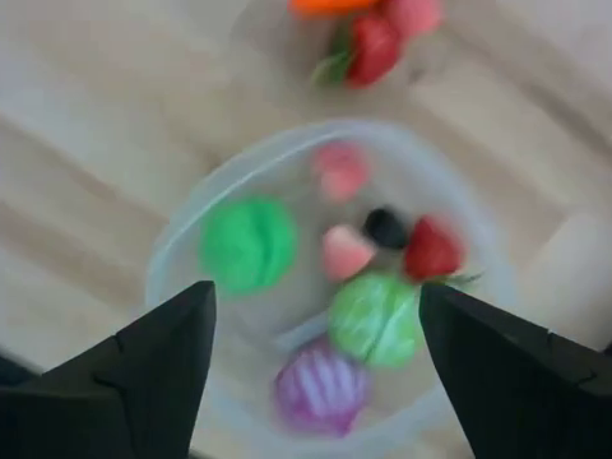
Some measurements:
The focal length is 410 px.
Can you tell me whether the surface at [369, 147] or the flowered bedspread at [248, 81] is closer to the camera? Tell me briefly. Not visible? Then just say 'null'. null
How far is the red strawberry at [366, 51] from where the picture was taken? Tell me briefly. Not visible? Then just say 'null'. Depth: 19 centimeters.
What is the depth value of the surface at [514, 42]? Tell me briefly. I'd say 22 centimeters.
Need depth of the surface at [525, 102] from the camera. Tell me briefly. 23 centimeters from the camera.
